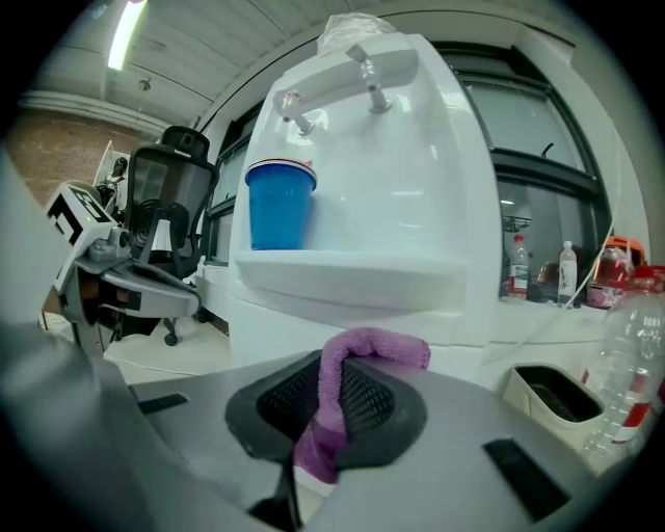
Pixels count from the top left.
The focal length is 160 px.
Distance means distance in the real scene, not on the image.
(1) How far are the spot at (339, 208) and the spot at (463, 341) from each other?
Solution: The distance is about 15.4 cm.
(2) In terms of distance from the camera, does the spot at (343, 182) exceed the spot at (255, 266)? Write 1 for yes and 0 for no.
Solution: 1
(3) Could you estimate how far the spot at (418, 209) is from the camera?
Solution: About 11.7 cm.
(4) Tell me the distance from the viewpoint to the spot at (339, 208).
Solution: 15.3 cm from the camera.
(5) What is the distance between the camera and the spot at (328, 334)?
Solution: Somewhere near 12.1 cm.
(6) What is the depth value of the spot at (463, 341)?
Solution: Around 7.9 cm.
(7) Please tell me the depth of the spot at (434, 351) as seen from the camera.
Solution: The spot at (434, 351) sits about 8.7 cm away.
